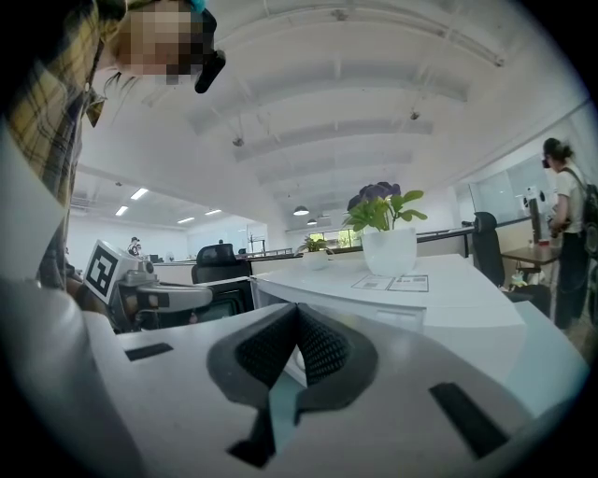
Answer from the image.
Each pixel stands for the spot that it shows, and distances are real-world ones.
What distance is there between the spot at (238, 123) and the spot at (358, 307)? Answer: 3.26 m
Give me the depth of the spot at (283, 137). Answer: 2.97 m
What's nearer the camera in this picture, the spot at (238, 123) or the spot at (209, 119)? Answer: the spot at (209, 119)
how far away is the spot at (405, 121) from the camera in this shot Answer: 2.24 m
What's the camera depth reading for the spot at (205, 123)? Answer: 1.90 m
What's the length of the vector from the spot at (405, 121) to the spot at (351, 272)? Answer: 4.09 m
How much is the distance from the spot at (283, 137) to the spot at (209, 119)? Answer: 1.69 m
Estimate the camera's range to the spot at (358, 307). Answer: 0.14 m
